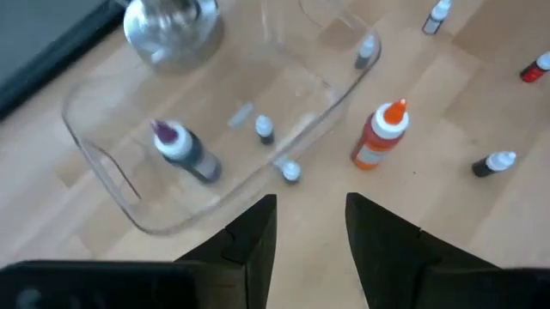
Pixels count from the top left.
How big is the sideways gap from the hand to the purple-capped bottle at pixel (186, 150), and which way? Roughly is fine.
90 millimetres left
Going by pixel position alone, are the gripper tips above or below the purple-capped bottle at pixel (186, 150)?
below
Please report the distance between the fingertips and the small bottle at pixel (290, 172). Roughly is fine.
199 millimetres
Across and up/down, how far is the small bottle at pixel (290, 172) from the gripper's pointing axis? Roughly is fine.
4 millimetres right / 65 millimetres down
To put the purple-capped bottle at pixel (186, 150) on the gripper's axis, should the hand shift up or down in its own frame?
down
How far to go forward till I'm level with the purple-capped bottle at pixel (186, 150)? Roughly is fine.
131 millimetres
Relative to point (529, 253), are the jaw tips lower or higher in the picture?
higher
